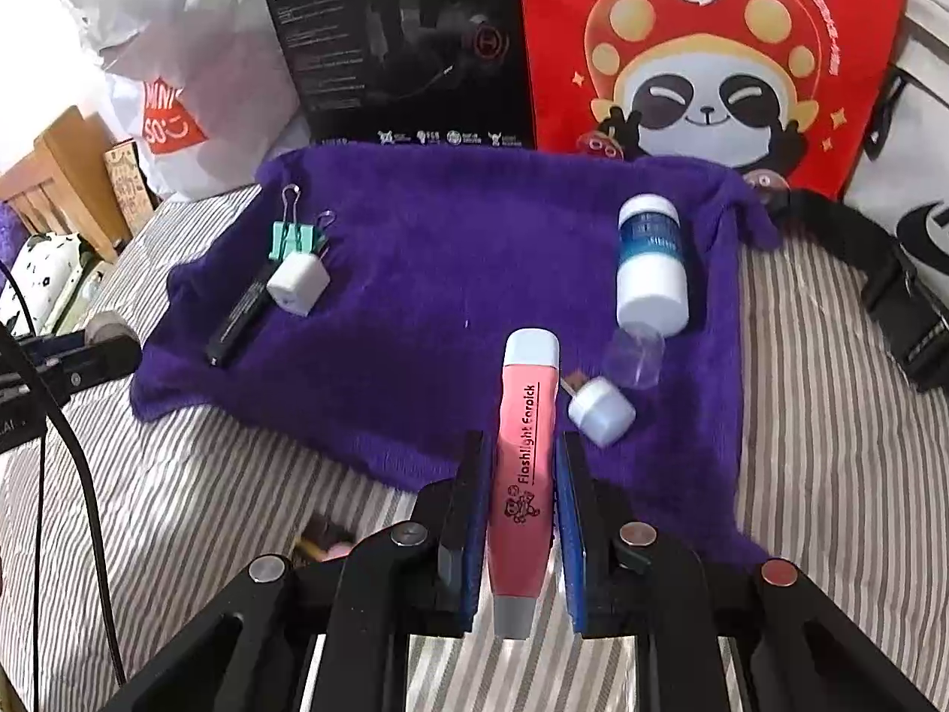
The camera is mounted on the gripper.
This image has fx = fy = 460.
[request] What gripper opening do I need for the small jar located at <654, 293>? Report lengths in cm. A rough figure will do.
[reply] 3 centimeters
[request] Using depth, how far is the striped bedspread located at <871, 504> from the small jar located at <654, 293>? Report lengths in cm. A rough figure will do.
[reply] They're about 16 centimeters apart.
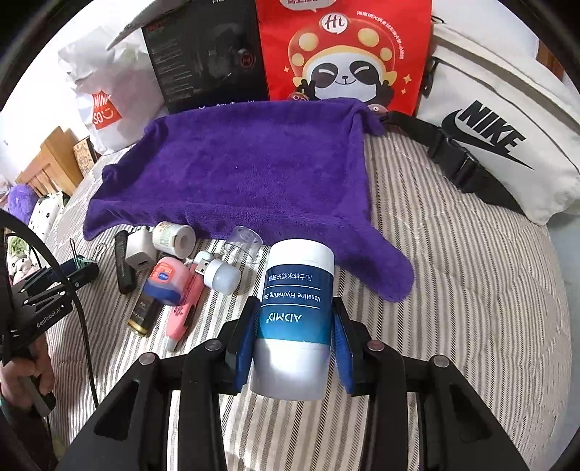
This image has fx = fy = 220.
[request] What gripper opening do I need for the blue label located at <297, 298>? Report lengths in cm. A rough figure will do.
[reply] 3 centimeters
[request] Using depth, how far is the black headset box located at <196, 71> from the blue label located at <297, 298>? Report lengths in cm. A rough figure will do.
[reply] They're about 39 centimeters apart.
